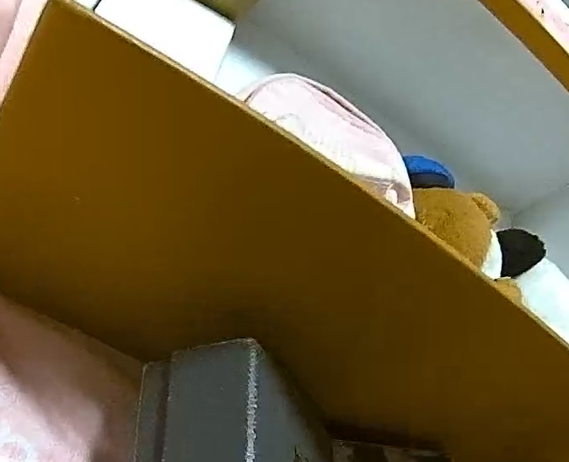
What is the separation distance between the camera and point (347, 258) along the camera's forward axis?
15.6 cm

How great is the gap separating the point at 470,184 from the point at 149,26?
0.255m

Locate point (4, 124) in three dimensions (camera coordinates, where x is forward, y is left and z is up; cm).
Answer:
(13.3, 6.3, 2.6)

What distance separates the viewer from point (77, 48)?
4.60 inches

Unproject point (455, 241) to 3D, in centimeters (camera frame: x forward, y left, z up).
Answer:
(26.1, -7.2, -0.3)

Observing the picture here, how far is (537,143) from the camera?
1.275 ft

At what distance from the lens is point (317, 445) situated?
0.580 feet

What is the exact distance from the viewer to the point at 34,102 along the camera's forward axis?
0.128m

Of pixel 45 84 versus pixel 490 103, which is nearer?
pixel 45 84

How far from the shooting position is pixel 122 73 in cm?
12.1

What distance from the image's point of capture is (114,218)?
0.155 metres

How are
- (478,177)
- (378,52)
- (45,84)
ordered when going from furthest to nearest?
(478,177), (378,52), (45,84)

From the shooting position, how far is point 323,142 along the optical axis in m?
0.229

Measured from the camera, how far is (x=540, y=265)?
28.7 centimetres

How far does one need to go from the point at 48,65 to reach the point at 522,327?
12.7cm

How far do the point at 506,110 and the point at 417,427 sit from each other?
241mm

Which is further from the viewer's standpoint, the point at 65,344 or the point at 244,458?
the point at 65,344

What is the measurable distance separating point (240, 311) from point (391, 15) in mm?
230

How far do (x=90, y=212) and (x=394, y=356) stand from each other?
0.093 m

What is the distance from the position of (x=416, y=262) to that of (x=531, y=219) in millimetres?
305

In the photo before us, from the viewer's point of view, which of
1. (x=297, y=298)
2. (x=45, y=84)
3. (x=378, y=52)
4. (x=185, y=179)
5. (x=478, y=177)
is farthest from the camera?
(x=478, y=177)

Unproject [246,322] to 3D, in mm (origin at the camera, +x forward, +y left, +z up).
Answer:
(181, 11, -26)

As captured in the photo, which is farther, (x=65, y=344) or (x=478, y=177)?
(x=478, y=177)
